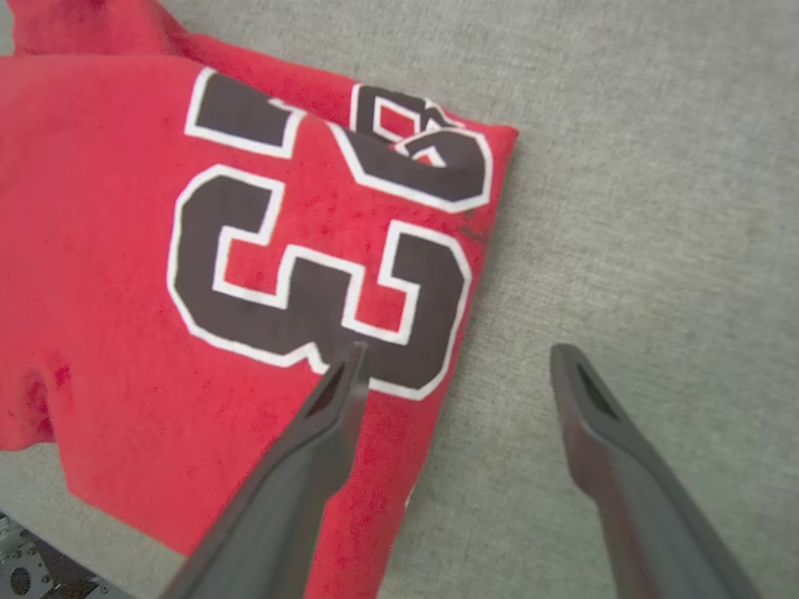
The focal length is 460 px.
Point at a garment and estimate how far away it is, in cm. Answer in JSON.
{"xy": [47, 279], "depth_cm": 13.0}
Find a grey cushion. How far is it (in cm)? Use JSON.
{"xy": [792, 232], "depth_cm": 13.0}
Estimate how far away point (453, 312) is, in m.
0.122
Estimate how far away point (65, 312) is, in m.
0.129
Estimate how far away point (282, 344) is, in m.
0.118
